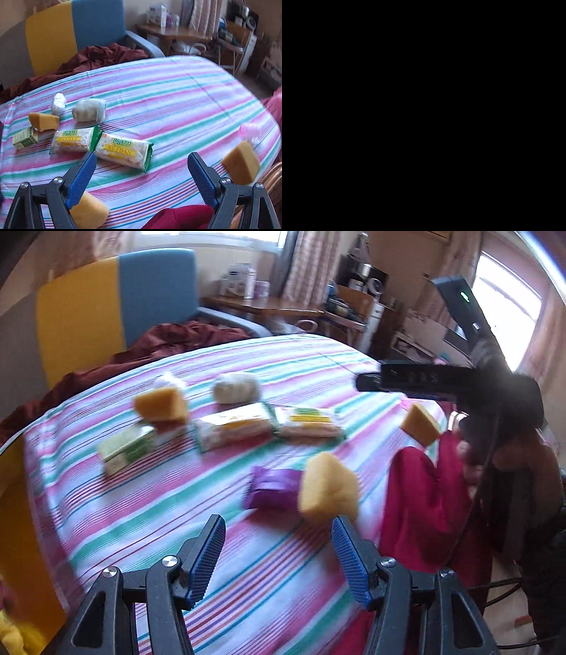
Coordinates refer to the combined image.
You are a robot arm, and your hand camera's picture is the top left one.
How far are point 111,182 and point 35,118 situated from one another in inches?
8.22

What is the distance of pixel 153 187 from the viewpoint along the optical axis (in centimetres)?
19.0

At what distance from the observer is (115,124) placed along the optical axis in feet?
0.921

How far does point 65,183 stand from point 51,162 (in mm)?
201

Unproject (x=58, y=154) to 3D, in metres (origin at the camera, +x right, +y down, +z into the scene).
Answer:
(-0.171, 0.082, 0.222)

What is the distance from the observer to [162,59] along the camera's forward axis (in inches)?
19.94

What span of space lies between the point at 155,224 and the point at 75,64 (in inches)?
24.27

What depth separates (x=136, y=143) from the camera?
0.225 meters

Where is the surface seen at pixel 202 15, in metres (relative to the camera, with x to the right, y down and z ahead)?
(0.669, -1.090, 1.016)

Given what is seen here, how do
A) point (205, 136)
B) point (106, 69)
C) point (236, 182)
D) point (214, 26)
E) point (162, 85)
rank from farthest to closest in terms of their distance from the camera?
point (214, 26), point (106, 69), point (162, 85), point (205, 136), point (236, 182)

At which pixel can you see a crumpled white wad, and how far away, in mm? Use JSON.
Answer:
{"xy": [58, 104], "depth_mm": 276}

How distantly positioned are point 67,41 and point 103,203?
94.7 cm

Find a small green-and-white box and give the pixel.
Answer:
(25,139)

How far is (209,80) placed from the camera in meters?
0.422

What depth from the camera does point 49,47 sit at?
662 mm

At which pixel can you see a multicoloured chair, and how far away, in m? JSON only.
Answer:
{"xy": [63, 31], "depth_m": 0.644}

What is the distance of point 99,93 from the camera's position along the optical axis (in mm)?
354

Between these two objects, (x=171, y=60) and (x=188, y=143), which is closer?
(x=188, y=143)

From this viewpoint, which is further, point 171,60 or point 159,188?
point 171,60

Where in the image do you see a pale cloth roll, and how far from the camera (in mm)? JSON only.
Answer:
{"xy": [89, 109], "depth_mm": 262}

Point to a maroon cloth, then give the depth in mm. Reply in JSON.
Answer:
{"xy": [91, 57], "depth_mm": 554}

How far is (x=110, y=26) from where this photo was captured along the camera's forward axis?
0.763 m

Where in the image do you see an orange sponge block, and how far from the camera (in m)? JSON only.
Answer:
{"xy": [44, 121], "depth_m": 0.224}
